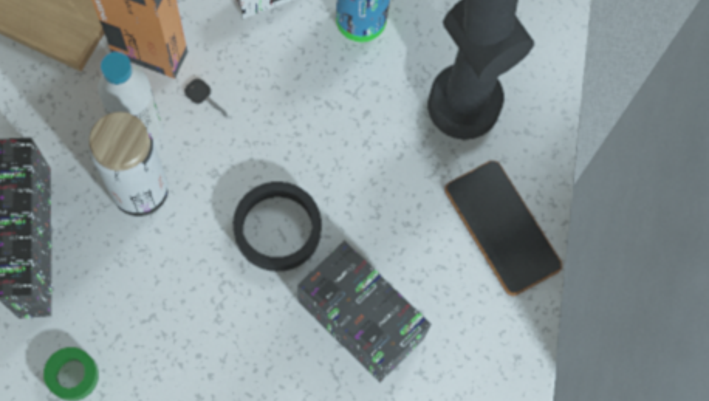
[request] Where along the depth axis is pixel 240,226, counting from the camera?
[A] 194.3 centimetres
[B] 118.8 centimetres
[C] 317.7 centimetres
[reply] [B]
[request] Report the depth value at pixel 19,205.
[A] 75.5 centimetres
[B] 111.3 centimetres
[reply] [B]
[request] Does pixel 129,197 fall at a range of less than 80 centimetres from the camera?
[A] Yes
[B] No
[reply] [B]
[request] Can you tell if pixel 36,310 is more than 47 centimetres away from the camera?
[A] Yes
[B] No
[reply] [A]
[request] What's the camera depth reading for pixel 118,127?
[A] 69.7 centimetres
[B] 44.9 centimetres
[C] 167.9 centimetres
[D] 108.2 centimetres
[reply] [D]
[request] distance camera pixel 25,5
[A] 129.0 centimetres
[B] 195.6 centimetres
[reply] [A]
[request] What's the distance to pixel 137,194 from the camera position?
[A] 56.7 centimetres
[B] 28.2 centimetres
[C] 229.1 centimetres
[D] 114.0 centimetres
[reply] [D]
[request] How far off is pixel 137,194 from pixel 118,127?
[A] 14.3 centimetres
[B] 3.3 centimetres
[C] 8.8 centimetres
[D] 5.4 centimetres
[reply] [C]
